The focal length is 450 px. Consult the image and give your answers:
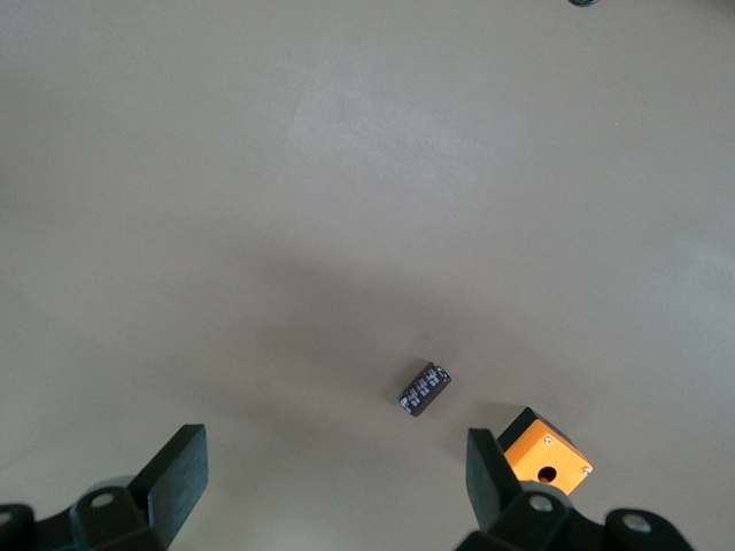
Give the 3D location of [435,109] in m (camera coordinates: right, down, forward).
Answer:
(0.071, -0.181, 0.478)

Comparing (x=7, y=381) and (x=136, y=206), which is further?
(x=7, y=381)

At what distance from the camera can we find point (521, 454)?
49.4 centimetres

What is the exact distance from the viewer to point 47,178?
495 millimetres

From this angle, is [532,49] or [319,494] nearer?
[532,49]

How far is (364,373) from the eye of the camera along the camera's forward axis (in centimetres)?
53.5

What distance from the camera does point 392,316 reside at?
1.710 ft

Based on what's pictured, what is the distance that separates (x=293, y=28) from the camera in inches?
18.25

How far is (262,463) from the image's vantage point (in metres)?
0.558

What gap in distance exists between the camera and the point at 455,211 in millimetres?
498

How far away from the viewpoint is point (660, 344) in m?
0.524

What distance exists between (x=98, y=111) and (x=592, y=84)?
535mm

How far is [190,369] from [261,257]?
6.50 inches

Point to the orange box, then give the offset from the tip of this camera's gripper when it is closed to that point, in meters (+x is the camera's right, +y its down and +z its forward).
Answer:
[546,455], offset (0.205, 0.137, 0.324)

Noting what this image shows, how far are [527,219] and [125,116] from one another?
45.8 cm

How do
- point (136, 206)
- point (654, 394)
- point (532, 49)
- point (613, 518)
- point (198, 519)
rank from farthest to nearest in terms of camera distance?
1. point (198, 519)
2. point (654, 394)
3. point (136, 206)
4. point (532, 49)
5. point (613, 518)

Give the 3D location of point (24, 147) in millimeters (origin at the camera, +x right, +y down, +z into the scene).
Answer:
(-384, -144, 488)

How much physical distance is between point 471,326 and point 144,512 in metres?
0.446
